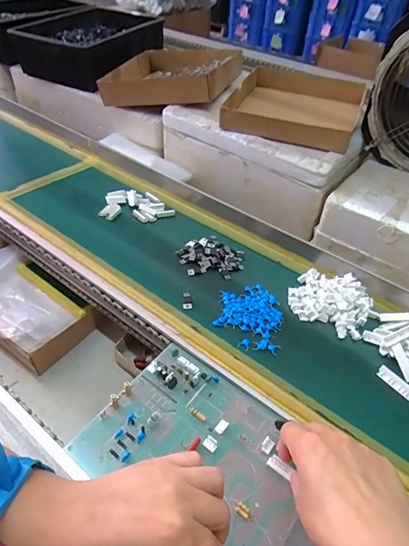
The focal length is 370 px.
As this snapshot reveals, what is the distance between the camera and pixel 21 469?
240mm

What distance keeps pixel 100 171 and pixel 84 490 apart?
513mm

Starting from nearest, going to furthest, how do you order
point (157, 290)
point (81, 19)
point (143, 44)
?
point (157, 290), point (143, 44), point (81, 19)

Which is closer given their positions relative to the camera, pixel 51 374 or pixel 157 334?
pixel 157 334

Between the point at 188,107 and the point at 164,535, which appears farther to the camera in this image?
the point at 188,107

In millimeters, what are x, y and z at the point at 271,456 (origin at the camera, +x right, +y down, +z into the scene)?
(59, 161, 329)

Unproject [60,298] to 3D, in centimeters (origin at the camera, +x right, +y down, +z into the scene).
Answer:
(-21.3, 3.8, 55.5)

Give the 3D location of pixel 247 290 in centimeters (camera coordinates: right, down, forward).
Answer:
(5.2, 2.2, 45.4)

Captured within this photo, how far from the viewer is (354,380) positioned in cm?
38.1

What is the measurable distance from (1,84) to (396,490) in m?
1.152

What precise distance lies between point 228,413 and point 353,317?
184mm

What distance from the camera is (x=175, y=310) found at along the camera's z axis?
1.395 feet

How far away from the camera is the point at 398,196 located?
1.734 feet

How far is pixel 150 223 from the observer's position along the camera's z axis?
547 millimetres

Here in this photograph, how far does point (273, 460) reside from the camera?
0.326m

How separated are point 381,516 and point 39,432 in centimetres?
27.4

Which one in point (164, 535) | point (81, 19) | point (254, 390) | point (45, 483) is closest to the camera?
point (164, 535)

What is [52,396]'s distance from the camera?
0.467 metres

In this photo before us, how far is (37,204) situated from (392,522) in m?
0.572

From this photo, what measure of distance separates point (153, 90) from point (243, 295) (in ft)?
1.490

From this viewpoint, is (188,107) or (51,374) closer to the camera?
(51,374)

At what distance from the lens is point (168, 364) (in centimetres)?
38.9

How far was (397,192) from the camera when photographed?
536 mm
